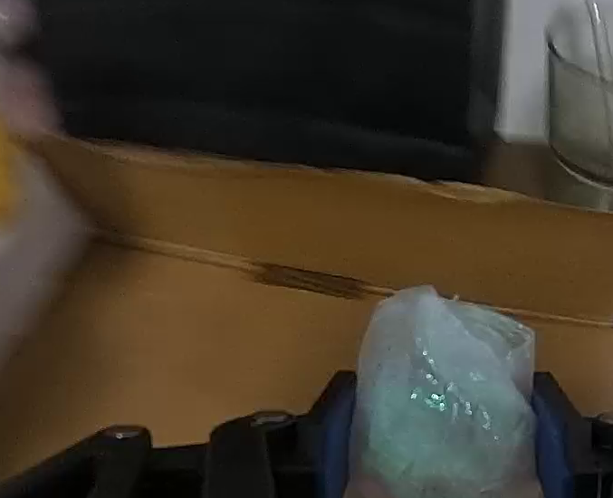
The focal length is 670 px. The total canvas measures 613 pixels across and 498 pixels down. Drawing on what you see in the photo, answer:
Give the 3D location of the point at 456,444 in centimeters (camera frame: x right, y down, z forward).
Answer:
(2.6, 3.5, 11.4)

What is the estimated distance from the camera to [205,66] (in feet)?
1.052

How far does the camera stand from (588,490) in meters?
0.088

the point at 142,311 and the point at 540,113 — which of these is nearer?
the point at 142,311

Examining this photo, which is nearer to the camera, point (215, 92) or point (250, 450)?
point (250, 450)

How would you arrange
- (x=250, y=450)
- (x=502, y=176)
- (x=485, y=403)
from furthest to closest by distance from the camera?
(x=502, y=176)
(x=485, y=403)
(x=250, y=450)

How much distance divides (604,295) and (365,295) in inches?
4.39

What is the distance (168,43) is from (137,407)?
0.172 metres

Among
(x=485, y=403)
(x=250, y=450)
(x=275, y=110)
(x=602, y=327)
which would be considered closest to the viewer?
(x=250, y=450)

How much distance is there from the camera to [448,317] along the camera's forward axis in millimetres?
134

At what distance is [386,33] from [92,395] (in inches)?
8.26

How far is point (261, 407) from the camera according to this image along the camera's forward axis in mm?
287

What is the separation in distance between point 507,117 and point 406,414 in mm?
316

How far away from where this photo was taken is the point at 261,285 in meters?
0.336

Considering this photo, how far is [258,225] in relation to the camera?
31.7 cm

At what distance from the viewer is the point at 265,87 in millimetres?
315

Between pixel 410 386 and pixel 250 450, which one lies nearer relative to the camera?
pixel 250 450

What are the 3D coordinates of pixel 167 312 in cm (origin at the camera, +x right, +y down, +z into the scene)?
(-7.0, 3.2, 33.3)

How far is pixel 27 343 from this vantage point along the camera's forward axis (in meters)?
0.330

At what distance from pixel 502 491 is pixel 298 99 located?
0.234m

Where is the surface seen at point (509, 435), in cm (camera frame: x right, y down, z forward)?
(3.5, 3.4, 11.4)

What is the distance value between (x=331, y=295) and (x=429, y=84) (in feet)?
0.365

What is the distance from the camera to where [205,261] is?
350 mm
